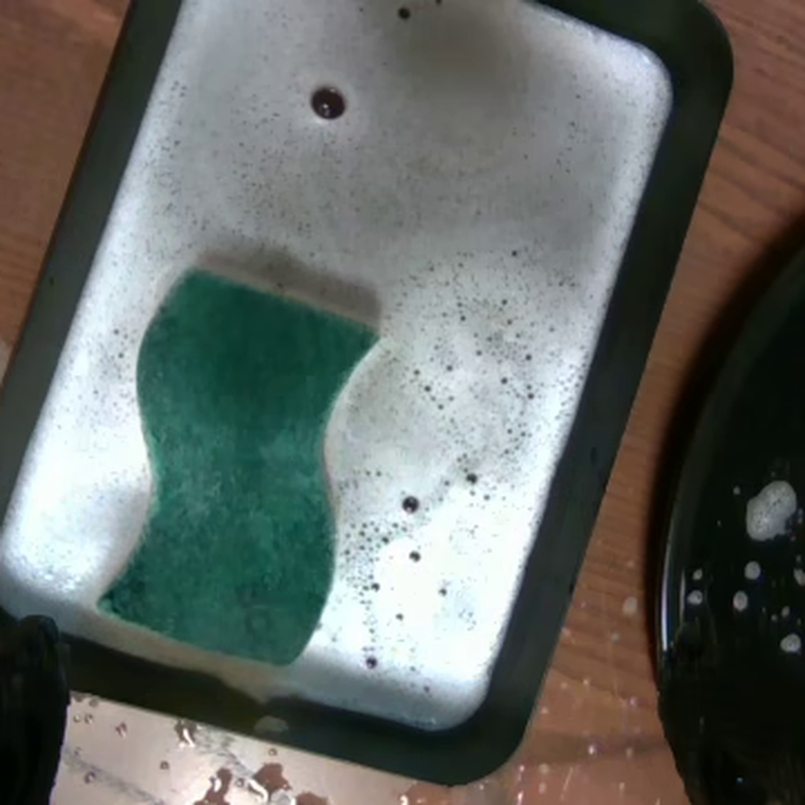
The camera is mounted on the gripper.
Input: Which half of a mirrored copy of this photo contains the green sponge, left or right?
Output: Right.
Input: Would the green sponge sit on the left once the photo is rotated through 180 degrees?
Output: No.
